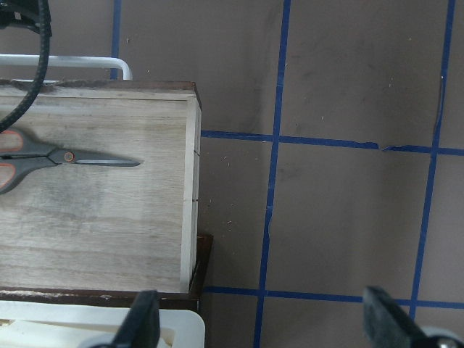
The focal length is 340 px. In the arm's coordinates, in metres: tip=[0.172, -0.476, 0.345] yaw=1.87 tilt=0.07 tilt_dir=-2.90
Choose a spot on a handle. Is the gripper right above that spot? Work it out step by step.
Handle: pixel (13, 170)
Where the gripper would land: (242, 206)
Error right in the picture ~ -0.266 m
Error up in the picture ~ 0.062 m
Picture right, in the arm's axes = (cos(yaw), sin(yaw)) = (cos(1.87), sin(1.87)) = (-0.295, 0.956)
Picture up, in the arm's axes = (-sin(yaw), cos(yaw)) = (-0.956, -0.295)
Move = error right * picture right + error up * picture up = -0.266 * (-0.295, 0.956) + 0.062 * (-0.956, -0.295) = (0.019, -0.273) m
Goal = tip + move = (0.172, -0.476) + (0.019, -0.273) = (0.191, -0.749) m
Length of the move = sqrt(0.019**2 + (-0.273)**2) = 0.274 m
Lined up (within 0.02 m)? 0.274 >= 0.02, so no
